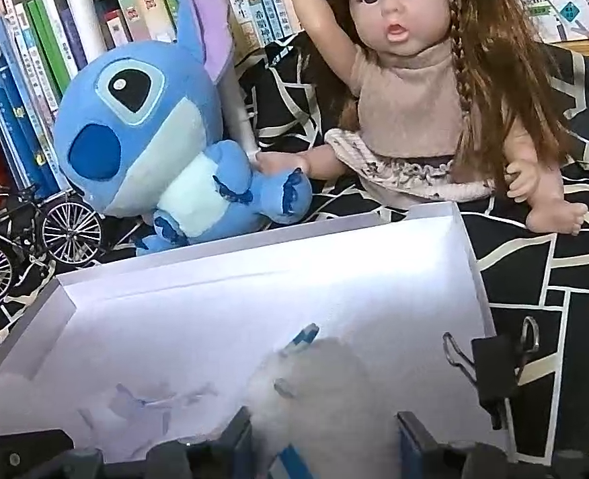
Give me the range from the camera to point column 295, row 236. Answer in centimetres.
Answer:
31.7
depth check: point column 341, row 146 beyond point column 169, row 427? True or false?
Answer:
true
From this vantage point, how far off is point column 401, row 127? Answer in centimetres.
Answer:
34.7
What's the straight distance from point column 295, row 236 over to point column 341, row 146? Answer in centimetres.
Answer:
11.4
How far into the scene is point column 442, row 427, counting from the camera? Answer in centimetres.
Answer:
19.4
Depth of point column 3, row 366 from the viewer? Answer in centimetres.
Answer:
29.2
